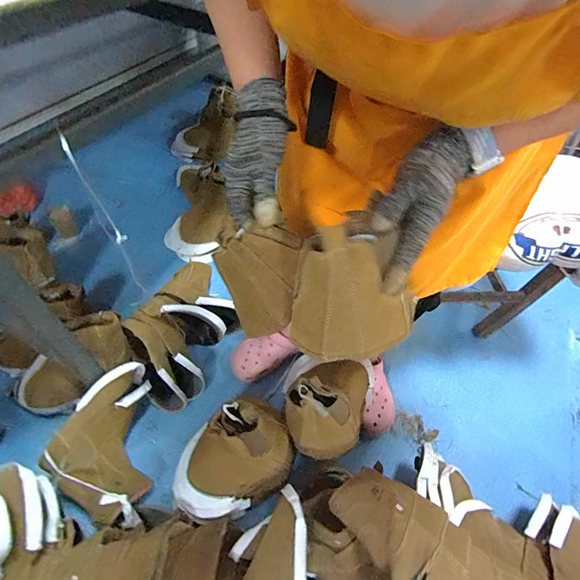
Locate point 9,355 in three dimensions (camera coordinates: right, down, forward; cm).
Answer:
(-76.2, 17.8, 94.4)

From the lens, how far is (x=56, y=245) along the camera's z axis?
1187 mm

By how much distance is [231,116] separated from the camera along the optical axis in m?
1.461

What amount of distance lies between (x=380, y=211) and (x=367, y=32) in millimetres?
184

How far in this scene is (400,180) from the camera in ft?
1.141

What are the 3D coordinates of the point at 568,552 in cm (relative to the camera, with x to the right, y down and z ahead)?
(49.7, 46.8, 61.9)

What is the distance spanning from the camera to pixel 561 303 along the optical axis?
3.867 feet

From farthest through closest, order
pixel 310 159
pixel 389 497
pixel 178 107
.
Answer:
pixel 178 107 → pixel 389 497 → pixel 310 159

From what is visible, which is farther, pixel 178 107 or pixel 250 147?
pixel 178 107

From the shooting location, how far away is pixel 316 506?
0.703 m

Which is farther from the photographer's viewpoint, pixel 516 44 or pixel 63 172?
pixel 63 172

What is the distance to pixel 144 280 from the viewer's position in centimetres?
120.7

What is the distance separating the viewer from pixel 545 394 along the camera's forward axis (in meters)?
1.031

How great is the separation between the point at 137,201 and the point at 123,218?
0.344 feet

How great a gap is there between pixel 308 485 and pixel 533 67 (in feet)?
2.650

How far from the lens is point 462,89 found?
0.744ft

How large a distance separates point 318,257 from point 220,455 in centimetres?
56.9

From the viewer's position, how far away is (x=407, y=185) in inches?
13.52

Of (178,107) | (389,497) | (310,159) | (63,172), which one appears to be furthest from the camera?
(178,107)

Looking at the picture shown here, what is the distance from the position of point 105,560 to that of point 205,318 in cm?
48.4

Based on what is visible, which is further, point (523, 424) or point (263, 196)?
point (523, 424)

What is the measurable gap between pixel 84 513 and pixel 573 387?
130.5 centimetres

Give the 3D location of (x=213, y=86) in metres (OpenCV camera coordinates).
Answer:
(-0.342, -0.915, 1.559)
